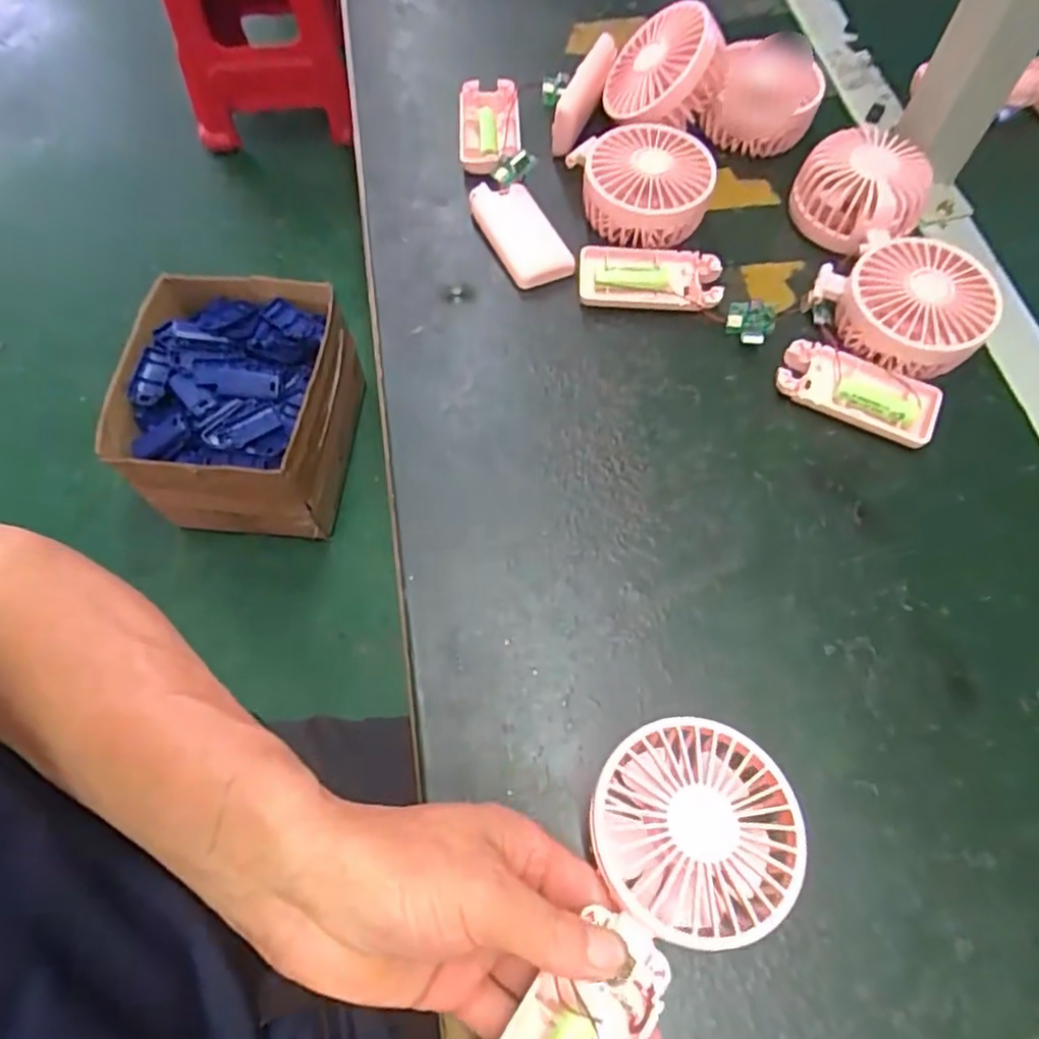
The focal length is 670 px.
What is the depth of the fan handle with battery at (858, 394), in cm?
42.2
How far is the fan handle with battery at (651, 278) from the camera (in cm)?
45.5
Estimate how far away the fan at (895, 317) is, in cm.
42.9
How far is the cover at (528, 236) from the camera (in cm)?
46.3
